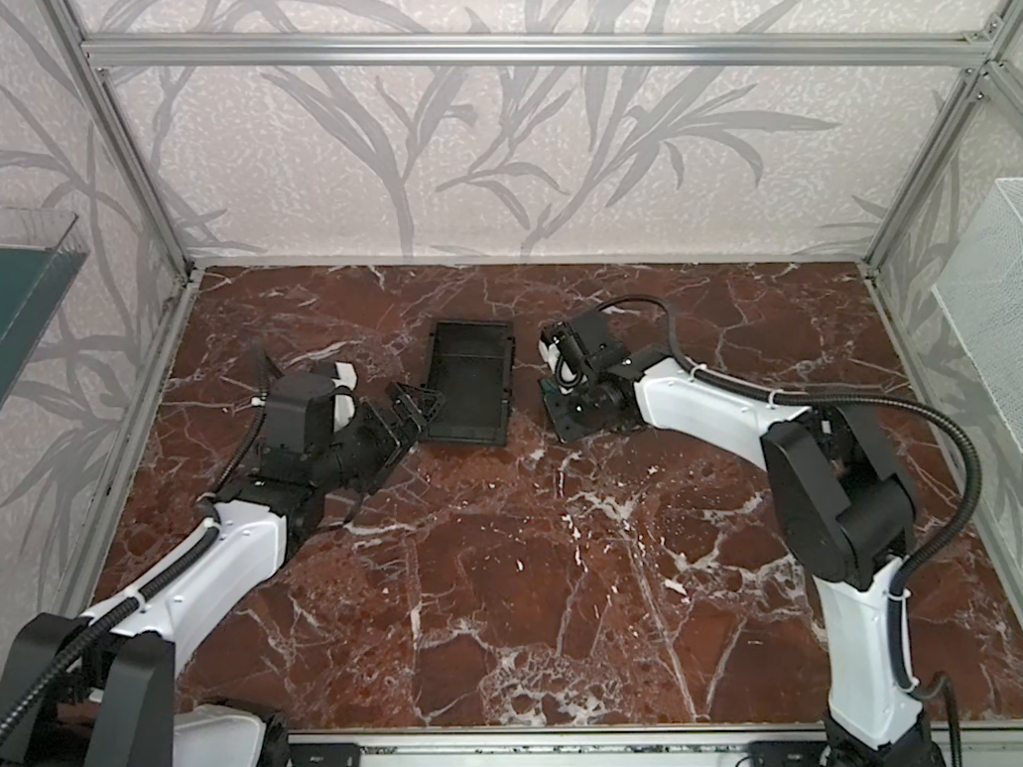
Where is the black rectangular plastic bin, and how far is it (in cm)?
(437, 411), 81.7 cm
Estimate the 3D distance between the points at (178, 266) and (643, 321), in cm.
78.4
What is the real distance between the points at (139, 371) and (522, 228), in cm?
65.6
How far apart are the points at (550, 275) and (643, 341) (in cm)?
19.8
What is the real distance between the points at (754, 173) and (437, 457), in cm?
66.6
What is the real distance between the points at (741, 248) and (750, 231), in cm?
3.8
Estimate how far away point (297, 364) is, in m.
1.105
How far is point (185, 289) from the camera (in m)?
1.243
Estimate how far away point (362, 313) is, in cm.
117.6
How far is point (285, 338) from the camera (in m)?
1.138
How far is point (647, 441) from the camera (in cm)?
102.4
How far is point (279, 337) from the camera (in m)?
1.140
